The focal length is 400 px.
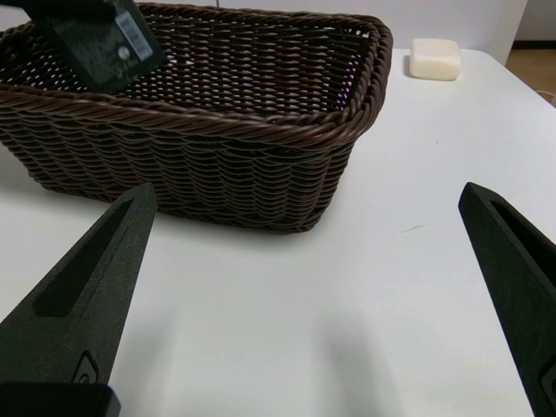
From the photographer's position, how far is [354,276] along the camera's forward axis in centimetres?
28.4

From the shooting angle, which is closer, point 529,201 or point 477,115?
point 529,201

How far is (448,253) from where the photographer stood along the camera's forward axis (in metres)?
0.303

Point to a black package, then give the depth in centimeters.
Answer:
(97,40), 30.2 centimeters

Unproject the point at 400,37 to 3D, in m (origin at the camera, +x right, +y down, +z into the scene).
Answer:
(0.206, -0.287, 0.679)

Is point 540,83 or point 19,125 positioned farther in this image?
point 540,83

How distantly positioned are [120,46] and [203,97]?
148 millimetres

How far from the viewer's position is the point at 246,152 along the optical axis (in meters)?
0.247

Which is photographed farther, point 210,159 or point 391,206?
point 391,206

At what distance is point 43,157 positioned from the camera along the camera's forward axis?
31.3 cm

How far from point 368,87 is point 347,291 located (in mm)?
136

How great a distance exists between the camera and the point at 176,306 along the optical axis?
0.262 m

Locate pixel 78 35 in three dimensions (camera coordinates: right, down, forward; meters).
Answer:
(-0.149, -0.129, 0.297)

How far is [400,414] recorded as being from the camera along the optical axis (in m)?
0.211

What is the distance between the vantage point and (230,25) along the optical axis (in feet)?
1.339

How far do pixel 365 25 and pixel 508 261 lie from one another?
31.7 centimetres

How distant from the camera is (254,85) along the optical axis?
43.4 cm

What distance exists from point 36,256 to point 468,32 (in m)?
0.707
